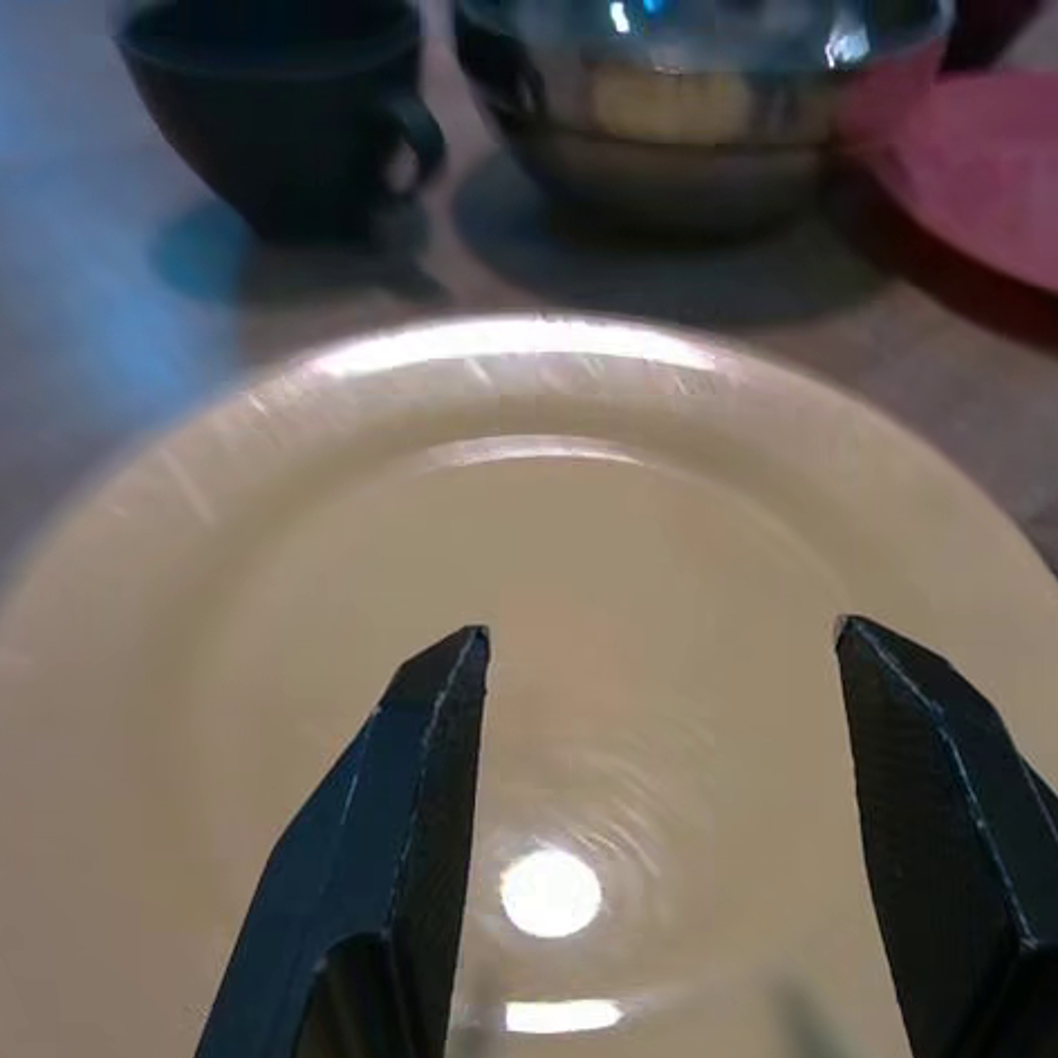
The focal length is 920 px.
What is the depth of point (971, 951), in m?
0.07
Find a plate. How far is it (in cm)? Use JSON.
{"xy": [657, 509], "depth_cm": 21.6}
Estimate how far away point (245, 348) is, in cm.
26.5
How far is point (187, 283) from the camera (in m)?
0.29
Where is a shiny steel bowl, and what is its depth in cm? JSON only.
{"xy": [693, 133], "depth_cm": 26.8}
